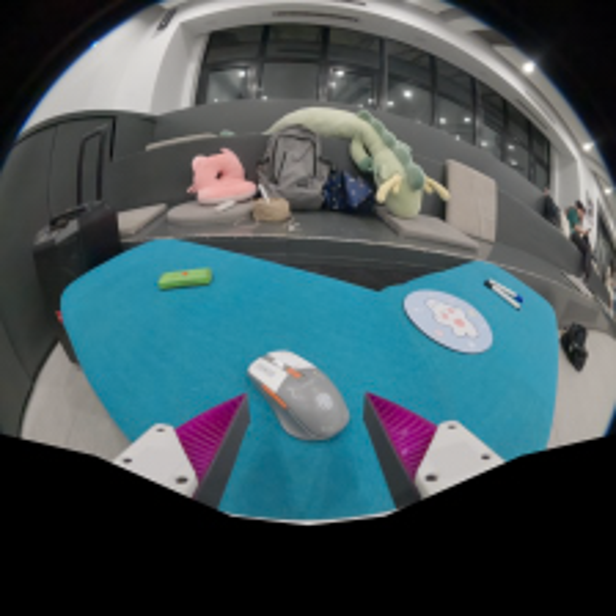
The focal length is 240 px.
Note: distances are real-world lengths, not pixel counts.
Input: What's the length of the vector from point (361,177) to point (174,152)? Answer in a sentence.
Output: The segment joining point (361,177) and point (174,152) has a length of 41.7 inches.
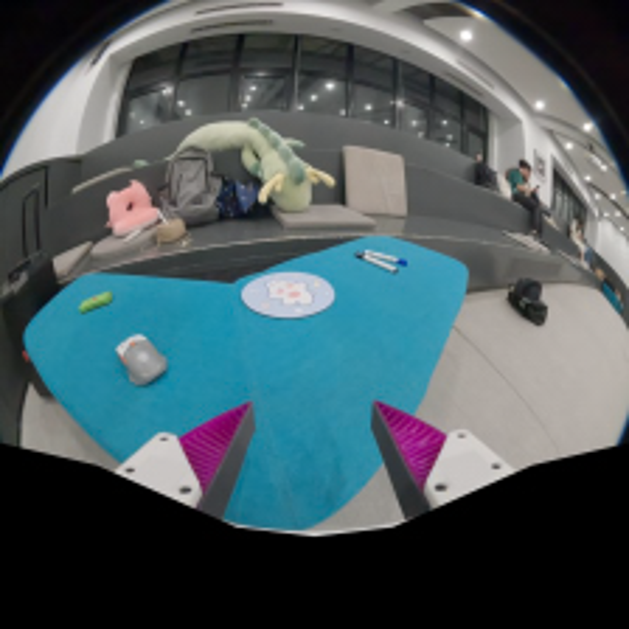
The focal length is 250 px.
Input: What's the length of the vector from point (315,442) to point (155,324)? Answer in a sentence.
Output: The segment joining point (315,442) and point (155,324) has a length of 14.8 inches.
